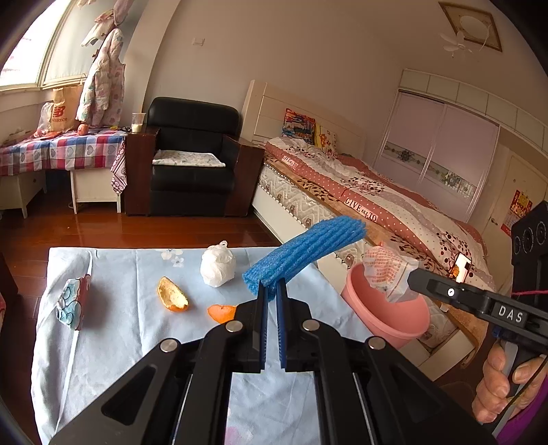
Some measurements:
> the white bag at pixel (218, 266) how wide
58 mm.
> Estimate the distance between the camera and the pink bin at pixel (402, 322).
427 mm.
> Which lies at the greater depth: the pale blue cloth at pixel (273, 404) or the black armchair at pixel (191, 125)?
The black armchair.
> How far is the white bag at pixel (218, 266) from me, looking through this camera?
305 mm.
